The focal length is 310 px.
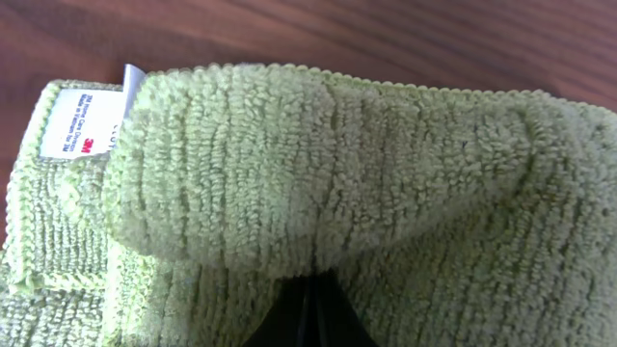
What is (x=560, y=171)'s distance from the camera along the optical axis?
0.088 metres

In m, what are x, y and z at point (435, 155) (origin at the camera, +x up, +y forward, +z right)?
(0.005, 0.091, 0.036)

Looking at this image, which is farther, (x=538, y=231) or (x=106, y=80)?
(x=106, y=80)

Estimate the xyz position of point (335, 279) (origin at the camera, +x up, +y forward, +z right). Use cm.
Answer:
(-2.8, 8.4, 0.7)

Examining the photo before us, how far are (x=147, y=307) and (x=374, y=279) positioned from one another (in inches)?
2.67

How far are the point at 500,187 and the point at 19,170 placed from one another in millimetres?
150

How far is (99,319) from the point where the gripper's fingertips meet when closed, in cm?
6.8

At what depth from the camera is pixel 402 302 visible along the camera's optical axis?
0.093m

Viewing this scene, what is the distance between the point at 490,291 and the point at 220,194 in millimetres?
82

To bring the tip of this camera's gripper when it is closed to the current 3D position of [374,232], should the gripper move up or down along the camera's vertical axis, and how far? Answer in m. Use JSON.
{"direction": "up", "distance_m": 0.017}

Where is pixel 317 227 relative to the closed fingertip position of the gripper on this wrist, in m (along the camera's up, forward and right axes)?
(0.019, -0.007, 0.003)

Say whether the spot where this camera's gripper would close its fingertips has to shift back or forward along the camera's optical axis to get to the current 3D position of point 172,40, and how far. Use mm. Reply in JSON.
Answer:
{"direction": "forward", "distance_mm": 26}

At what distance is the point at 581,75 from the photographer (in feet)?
0.400

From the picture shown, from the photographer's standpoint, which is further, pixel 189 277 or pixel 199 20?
pixel 199 20

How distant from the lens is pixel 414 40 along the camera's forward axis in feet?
0.404

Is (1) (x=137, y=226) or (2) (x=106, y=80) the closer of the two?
(1) (x=137, y=226)

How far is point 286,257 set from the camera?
0.087 metres

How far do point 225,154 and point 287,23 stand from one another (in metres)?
0.066

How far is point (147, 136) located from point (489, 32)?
0.132 metres

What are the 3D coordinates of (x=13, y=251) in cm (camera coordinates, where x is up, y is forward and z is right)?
(-2.4, 9.8, -9.4)

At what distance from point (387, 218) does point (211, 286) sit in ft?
0.179

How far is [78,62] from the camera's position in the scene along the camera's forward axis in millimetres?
119

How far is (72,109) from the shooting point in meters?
0.108

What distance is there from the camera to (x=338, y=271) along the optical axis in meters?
0.093

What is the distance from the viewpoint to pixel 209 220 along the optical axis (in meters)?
0.086
